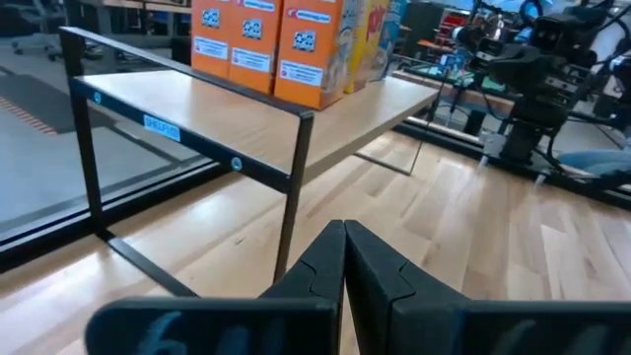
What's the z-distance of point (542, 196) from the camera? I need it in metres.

0.567 m

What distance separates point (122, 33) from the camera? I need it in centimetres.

305.4 cm

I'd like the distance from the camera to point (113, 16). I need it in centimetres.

290.2 cm

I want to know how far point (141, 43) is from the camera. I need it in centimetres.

323.6 cm

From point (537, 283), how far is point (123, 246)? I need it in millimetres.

432 mm

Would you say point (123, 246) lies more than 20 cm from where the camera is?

Yes

